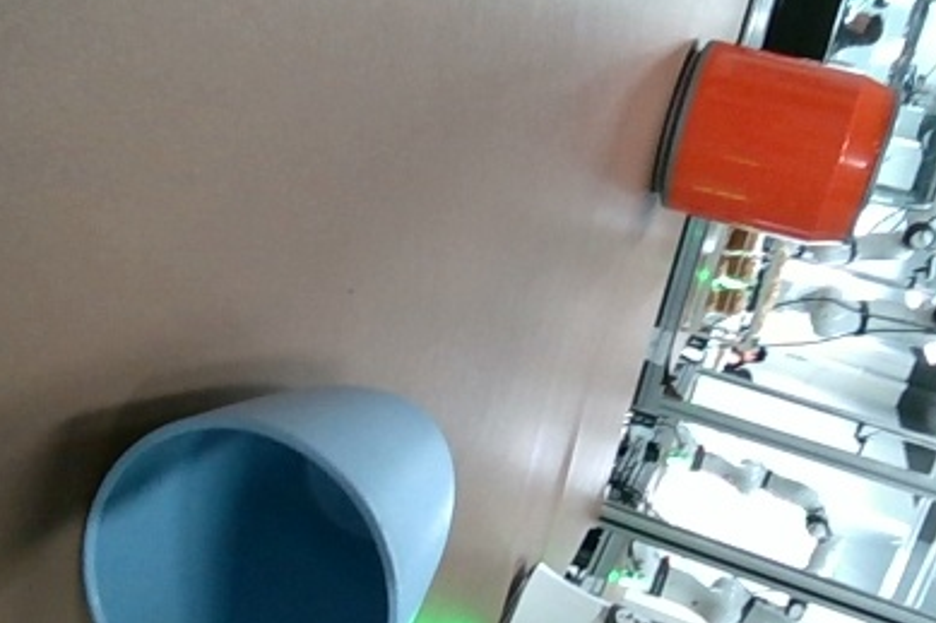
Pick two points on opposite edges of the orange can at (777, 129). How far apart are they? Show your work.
Real size ≈ 16.9 cm
Edge pixels: (755, 227), (794, 58)
Size in pixels = √((794 − 755)² + (227 − 58)²) = 173 px
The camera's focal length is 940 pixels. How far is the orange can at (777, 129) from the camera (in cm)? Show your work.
Depth = focal length × real size / size in pixels = 940 × 16.9 / 173 = 91.8 cm
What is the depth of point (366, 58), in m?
0.279
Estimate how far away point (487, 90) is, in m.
0.392
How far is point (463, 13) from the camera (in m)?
0.342
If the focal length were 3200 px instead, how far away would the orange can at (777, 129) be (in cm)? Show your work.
Depth = focal length × real size / size in pixels = 3200 × 16.9 / 173 = 312.6 cm
